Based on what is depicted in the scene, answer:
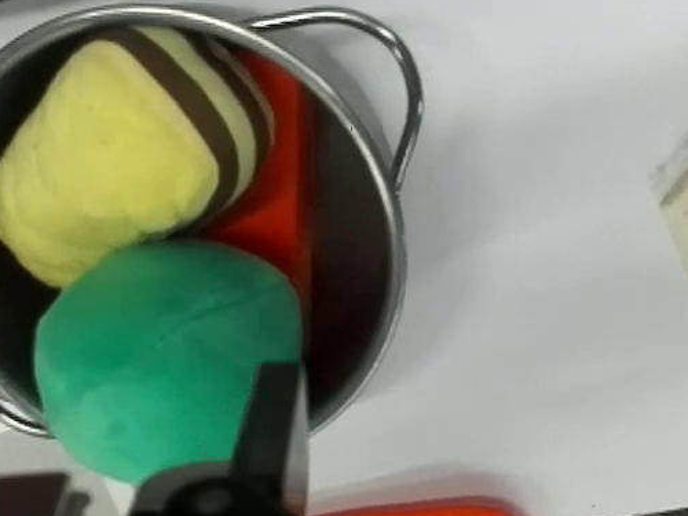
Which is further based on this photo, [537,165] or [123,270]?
[537,165]

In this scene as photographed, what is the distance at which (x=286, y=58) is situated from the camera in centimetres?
23.4

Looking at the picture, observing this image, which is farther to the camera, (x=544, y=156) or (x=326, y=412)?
(x=544, y=156)

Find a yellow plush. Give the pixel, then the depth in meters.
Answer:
[97, 168], 0.238 meters

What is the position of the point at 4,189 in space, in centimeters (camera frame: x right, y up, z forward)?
(-8.6, 1.7, 26.3)

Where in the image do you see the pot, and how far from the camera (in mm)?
(359,270), 273 mm

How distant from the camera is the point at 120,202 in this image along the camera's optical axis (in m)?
0.241

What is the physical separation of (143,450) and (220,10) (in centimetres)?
12.5

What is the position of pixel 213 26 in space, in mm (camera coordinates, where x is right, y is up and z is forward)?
(-29, 52, 233)

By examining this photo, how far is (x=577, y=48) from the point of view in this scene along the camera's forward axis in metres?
0.276

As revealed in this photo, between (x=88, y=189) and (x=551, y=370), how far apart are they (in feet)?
0.494

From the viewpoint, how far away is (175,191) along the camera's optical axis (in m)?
0.239

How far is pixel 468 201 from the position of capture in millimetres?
295

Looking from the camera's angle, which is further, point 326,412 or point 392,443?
point 392,443

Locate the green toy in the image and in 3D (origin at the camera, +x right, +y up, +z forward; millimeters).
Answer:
[150, 346], at (-44, -20, 231)

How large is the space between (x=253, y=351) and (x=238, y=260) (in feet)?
0.086

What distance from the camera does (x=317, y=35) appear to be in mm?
283

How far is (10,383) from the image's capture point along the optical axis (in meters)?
0.269

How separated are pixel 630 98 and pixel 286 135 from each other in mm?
96

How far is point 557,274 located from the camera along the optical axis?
0.298 m
